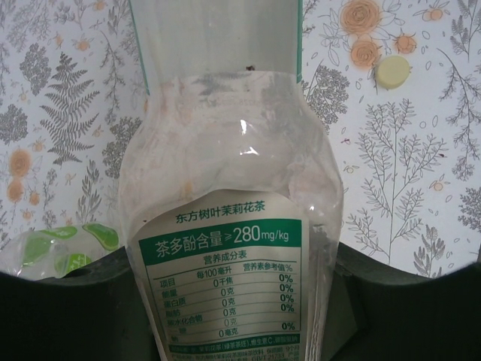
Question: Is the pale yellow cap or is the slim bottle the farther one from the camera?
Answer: The pale yellow cap

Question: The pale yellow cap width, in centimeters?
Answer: 3 centimeters

